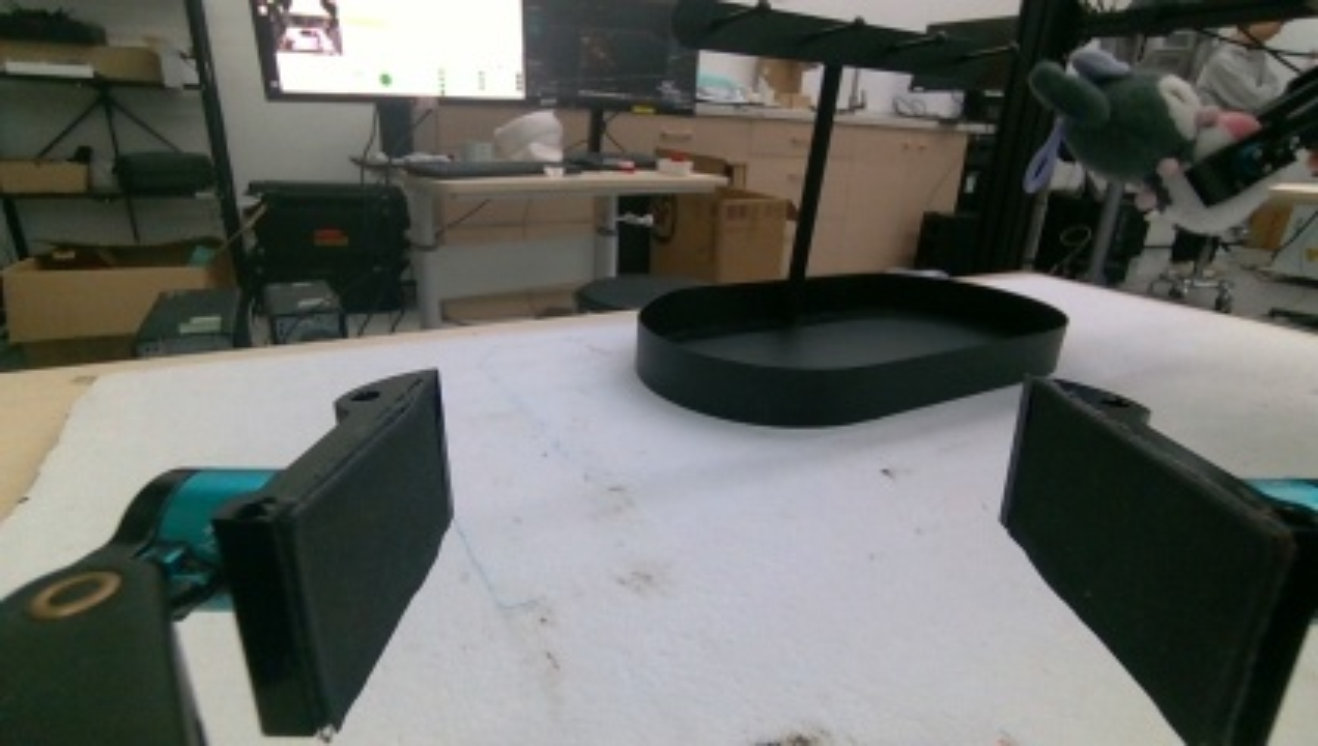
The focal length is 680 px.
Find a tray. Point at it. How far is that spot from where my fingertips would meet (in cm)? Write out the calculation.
Where the fingertips would meet: at (716, 418), depth ≈ 11.4 cm
Tray: at (850, 349), depth ≈ 48.1 cm
Forward = object depth - fingertip depth = 48.1 - 11.4 = 36.7 cm
Right of the fingertips ≈ 12.6 cm
Down from the fingertips ≈ -2.5 cm
Distance = √(forward² + right² + down²) = √(36.7² + 12.6² + (-2.5)²) = 38.9 cm
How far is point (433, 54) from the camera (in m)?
1.57
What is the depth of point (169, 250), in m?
2.23
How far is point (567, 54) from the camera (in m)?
1.76
